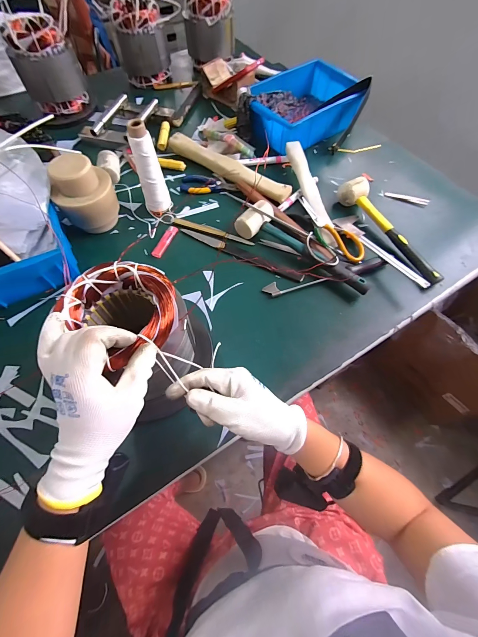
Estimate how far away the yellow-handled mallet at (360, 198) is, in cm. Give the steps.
Endpoints: (345, 182), (442, 279)
True span ≈ 27.9 cm
Span in the image = √((442 - 345)² + (279 - 182)²) = 137 px
Focal length ≈ 280 px
Depth = focal length × true span / span in the image = 280 × 27.9 / 137 = 57.0 cm
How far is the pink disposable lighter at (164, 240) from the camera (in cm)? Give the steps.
Endpoints: (175, 226), (154, 257)
True span ≈ 7.6 cm
Span in the image = √((175 - 154)² + (257 - 226)²) = 37 px
Depth = focal length × true span / span in the image = 280 × 7.6 / 37 = 57.5 cm
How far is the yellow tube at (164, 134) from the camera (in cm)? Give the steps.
Endpoints: (167, 120), (160, 151)
True span ≈ 8.2 cm
Span in the image = √((167 - 160)² + (151 - 120)²) = 32 px
Depth = focal length × true span / span in the image = 280 × 8.2 / 32 = 71.8 cm
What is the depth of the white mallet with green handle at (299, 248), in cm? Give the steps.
Endpoints: (236, 199), (366, 292)
True span ≈ 31.1 cm
Span in the image = √((366 - 236)² + (292 - 199)²) = 160 px
Depth = focal length × true span / span in the image = 280 × 31.1 / 160 = 54.4 cm
